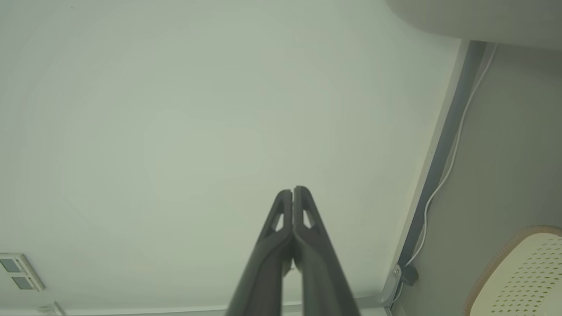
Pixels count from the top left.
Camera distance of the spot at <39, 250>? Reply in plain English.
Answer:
Looking through the camera, the spot at <39, 250> is about 793 mm away.
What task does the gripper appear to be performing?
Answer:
No clear task; its fingers hold nothing visible.
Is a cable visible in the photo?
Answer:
Yes, one is visible.
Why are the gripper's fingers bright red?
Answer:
The gripper's fingers are not bright red; they are dark grey.
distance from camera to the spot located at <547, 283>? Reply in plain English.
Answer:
Measured from the camera, the spot located at <547, 283> is 409 mm away.
